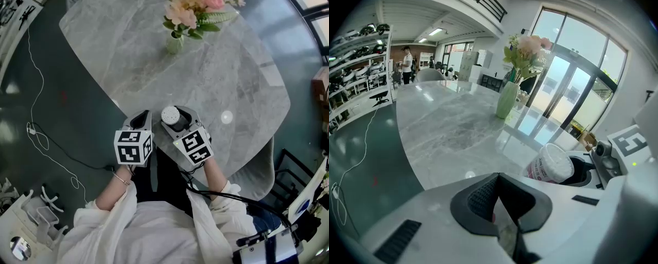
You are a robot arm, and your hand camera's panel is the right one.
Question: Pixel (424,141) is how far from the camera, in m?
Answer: It's roughly 0.133 m from the lens.

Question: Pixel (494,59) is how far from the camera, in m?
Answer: It's roughly 2.610 m from the lens.

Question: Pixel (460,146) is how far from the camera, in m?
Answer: It's roughly 0.154 m from the lens.

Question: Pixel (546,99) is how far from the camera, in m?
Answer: It's roughly 2.544 m from the lens.

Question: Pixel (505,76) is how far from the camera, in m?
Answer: It's roughly 2.583 m from the lens.

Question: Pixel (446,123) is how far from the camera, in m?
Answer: It's roughly 0.192 m from the lens.

